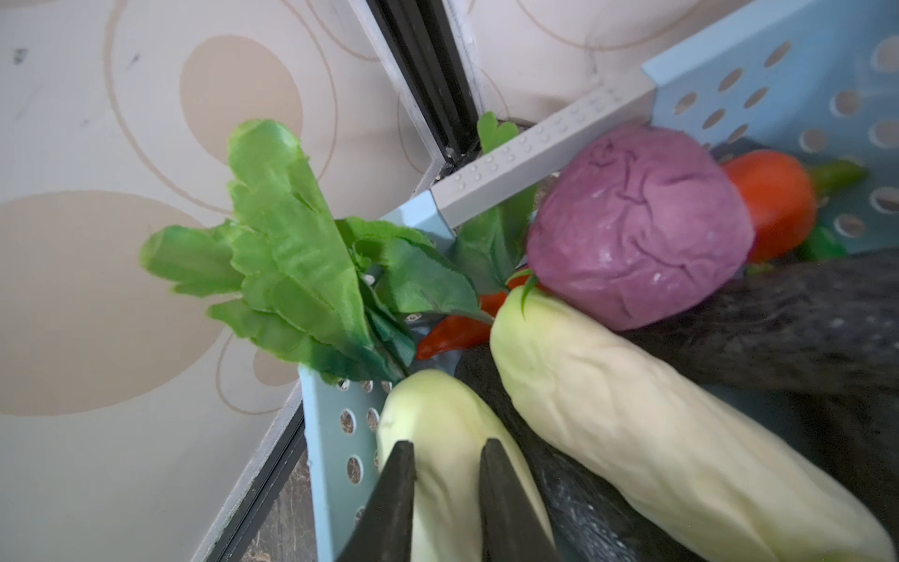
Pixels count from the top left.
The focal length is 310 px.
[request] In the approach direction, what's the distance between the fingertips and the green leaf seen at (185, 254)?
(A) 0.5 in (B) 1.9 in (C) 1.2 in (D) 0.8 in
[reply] C
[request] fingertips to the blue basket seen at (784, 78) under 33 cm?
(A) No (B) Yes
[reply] B
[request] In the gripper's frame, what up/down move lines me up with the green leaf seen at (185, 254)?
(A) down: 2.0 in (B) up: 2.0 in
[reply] B
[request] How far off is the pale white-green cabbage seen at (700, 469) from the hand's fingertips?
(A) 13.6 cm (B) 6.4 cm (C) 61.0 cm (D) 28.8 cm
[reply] B
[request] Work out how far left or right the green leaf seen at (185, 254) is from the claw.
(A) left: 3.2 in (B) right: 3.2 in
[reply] A
